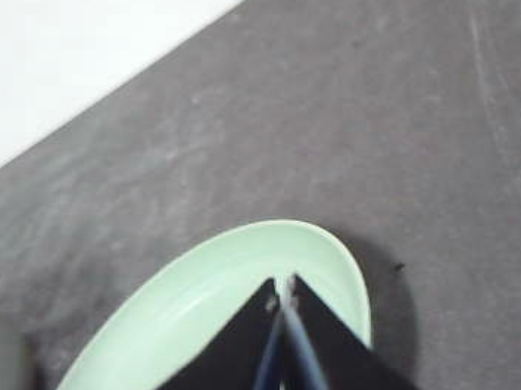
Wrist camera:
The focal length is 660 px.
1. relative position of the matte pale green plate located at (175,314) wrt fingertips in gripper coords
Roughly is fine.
left: 2 in, down: 6 in, forward: 8 in
